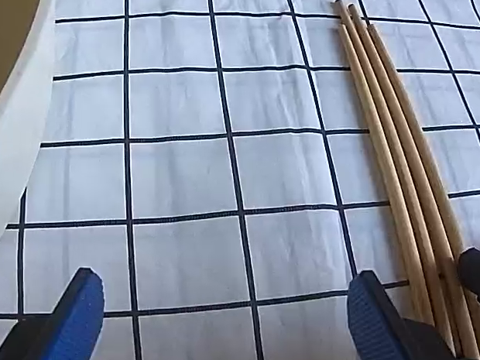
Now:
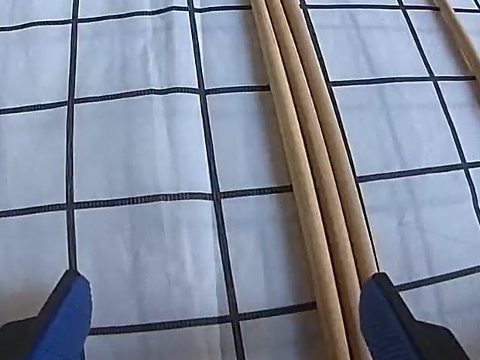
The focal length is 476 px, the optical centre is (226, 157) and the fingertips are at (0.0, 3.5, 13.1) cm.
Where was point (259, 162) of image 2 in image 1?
[367, 184]
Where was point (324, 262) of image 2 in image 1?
[415, 257]
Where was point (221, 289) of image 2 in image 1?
[349, 274]
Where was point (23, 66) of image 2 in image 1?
[184, 104]
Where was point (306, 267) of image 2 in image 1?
[402, 260]
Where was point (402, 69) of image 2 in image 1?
[454, 119]
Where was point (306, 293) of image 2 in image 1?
[403, 278]
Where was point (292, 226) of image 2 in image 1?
[390, 230]
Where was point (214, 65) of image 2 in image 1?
[330, 113]
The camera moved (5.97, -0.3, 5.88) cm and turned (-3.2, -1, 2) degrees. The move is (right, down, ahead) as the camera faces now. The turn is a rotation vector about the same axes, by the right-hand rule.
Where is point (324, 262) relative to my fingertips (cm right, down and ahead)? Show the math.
Match in image 1: (415, 257)
Lens distortion: too large to triangulate
Depth ≈ 14.1 cm
Right of the camera = (x - centre x) · depth / focal length = (324 - 226) · 14.1 / 476 = 2.9 cm
Down from the camera = (y - centre y) · depth / focal length = (262 - 157) · 14.1 / 476 = 3.1 cm
Offset = (right, down, depth) - fingertips = (2.9, 3.1, 14.1) - (0.0, 3.5, 13.1) = (2.9, -0.4, 1.0) cm
Would closing now pinch that exact spot? maybe
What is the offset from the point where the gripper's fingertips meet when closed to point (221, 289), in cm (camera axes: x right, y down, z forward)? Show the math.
Match in image 1: (349, 274)
Lens distortion: small
Corrected for the turn = (349, 274) rotated by (3.2, 1, -2) degrees = (360, 242)
Parallax in x = 360 - 221 = 139 px
Pixels from centre = 360 - 226 = 134 px
Depth = (focal length · move right - pixels from centre · move ahead) / parallax = (476 · 5.97 - 134 · 5.88) / 139 = (2841.72 - 787.92) / 139 = 2053.8 / 139 = 14.8 cm
Right of the camera = (x - centre x) · depth / focal length = (221 - 226) · 14.8 / 476 = -0.2 cm
Down from the camera = (y - centre y) · depth / focal length = (289 - 157) · 14.8 / 476 = 4.1 cm
Offset = (right, down, depth) - fingertips = (-0.2, 4.1, 14.8) - (0.0, 3.5, 13.1) = (-0.2, 0.6, 1.7) cm
Would closing now pinch that exact spot? maybe
